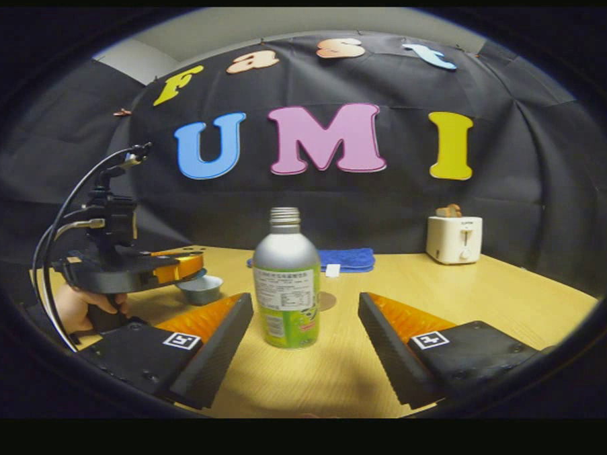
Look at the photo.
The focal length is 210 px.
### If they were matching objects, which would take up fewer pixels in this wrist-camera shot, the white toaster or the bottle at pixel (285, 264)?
the white toaster

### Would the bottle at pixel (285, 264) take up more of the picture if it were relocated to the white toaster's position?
no

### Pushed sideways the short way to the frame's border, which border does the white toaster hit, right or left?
right

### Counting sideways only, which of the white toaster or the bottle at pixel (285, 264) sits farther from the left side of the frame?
the white toaster

